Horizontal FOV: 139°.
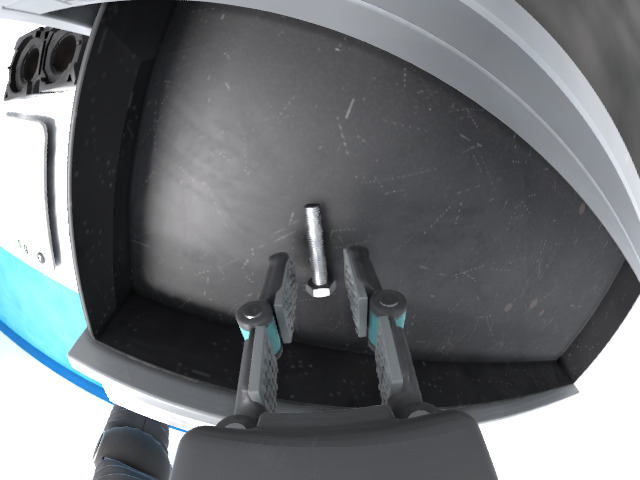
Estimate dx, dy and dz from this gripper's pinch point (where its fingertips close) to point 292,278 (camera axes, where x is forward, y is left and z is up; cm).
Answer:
(0.1, 1.5, 0.2)

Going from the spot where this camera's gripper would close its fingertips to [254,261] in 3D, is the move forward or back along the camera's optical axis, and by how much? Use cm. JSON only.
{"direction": "forward", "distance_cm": 3.4}

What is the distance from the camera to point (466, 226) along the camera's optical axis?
16.8cm

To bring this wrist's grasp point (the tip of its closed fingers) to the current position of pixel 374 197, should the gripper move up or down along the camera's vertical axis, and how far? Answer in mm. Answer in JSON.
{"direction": "up", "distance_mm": 48}

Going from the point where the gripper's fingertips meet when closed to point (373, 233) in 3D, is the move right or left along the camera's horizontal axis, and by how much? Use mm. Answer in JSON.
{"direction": "right", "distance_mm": 34}

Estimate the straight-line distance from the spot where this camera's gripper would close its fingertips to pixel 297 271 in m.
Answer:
0.04

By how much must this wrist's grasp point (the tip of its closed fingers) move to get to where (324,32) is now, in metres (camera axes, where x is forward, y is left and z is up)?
(-0.022, -0.002, 0.135)

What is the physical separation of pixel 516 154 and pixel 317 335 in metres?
0.21

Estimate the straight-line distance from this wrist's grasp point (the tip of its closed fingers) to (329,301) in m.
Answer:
0.06

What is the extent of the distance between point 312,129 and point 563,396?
462 mm

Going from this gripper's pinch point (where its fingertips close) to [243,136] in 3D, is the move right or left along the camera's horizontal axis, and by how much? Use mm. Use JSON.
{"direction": "left", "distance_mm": 43}

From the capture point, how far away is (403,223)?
0.16 m

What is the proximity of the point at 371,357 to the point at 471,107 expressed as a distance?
0.21 metres

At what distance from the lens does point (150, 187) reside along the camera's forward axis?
14.2cm

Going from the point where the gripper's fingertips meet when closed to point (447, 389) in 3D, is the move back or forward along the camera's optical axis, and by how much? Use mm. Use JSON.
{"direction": "forward", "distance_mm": 62}

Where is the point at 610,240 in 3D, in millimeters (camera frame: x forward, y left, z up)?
(192, -377, -1)

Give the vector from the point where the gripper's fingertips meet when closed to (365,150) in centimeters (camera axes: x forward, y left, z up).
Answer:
(0.8, -2.6, 7.3)

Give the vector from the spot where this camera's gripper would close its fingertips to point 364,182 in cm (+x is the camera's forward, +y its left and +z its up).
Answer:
(1.7, -2.6, 5.6)

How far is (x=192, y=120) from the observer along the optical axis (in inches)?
5.04

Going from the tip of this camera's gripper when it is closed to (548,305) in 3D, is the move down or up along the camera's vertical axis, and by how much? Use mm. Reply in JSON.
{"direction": "down", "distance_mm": 54}
